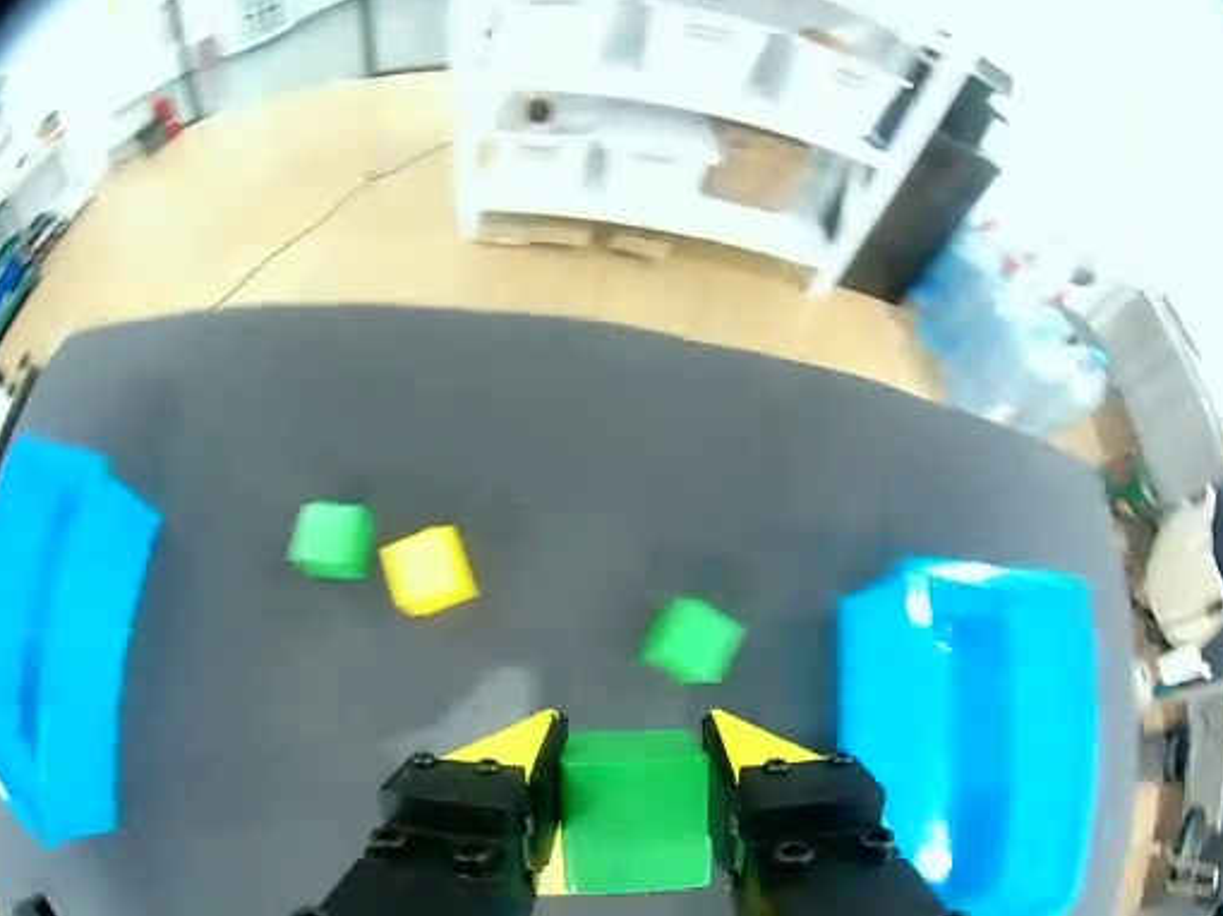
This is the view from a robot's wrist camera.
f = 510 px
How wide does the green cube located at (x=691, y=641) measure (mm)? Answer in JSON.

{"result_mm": 39}

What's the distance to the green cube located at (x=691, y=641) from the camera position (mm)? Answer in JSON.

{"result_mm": 225}

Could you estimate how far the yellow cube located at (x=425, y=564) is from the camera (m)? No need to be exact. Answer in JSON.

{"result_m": 0.21}

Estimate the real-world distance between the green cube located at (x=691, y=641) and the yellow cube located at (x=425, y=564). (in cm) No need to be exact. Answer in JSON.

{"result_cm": 13}

